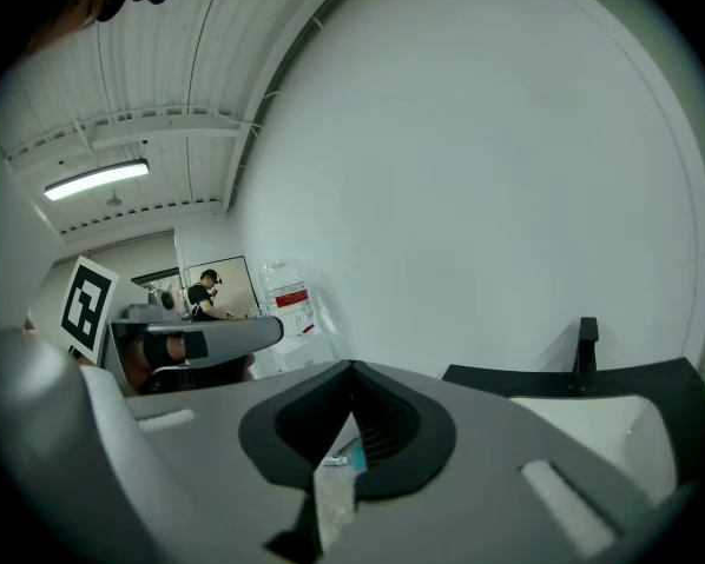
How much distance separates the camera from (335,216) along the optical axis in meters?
0.890

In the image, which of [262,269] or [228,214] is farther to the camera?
[228,214]

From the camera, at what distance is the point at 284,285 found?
1.035m

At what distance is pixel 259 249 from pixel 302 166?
1382 millimetres

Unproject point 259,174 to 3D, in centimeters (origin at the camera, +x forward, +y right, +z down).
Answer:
(161.7, -100.2, -113.7)

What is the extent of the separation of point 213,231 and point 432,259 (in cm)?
397.2

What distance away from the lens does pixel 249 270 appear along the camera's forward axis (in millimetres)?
2905

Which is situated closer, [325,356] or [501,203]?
[501,203]

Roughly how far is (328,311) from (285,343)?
33.6cm

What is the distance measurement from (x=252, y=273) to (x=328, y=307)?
7.044 feet

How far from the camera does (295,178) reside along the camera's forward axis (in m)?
1.100

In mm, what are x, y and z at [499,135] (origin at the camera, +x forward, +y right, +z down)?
(308, 397, -398)

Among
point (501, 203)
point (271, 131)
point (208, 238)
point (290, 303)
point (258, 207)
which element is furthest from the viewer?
point (208, 238)

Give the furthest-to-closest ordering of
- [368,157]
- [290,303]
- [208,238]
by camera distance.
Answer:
1. [208,238]
2. [290,303]
3. [368,157]

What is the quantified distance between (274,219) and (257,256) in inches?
36.60

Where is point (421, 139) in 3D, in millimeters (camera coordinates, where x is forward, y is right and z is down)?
(472, 228, -478)

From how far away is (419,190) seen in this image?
1.769 ft

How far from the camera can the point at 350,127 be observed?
662mm

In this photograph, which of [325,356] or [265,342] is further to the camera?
[325,356]

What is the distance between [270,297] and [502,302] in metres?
1.080

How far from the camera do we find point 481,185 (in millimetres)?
394

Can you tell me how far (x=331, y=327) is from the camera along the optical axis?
3.916ft

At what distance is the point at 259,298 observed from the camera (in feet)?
9.408
